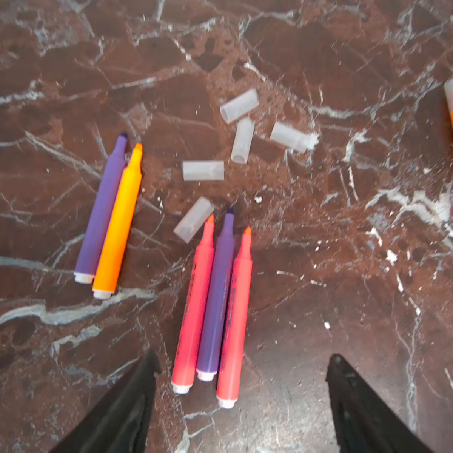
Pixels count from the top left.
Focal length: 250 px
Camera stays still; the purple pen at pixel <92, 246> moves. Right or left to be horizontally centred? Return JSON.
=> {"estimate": "right"}
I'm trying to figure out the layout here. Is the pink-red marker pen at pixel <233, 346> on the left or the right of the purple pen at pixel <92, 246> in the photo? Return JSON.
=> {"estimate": "right"}
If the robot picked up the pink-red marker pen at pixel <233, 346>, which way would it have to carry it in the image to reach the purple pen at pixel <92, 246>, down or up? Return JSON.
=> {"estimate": "up"}
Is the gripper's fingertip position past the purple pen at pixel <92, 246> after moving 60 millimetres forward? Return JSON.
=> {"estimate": false}
